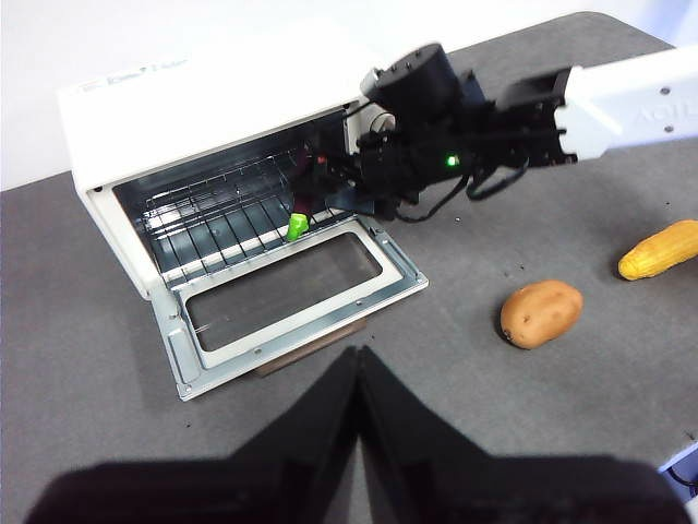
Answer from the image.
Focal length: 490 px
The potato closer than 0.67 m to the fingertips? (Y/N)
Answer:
Y
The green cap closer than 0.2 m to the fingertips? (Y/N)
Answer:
N
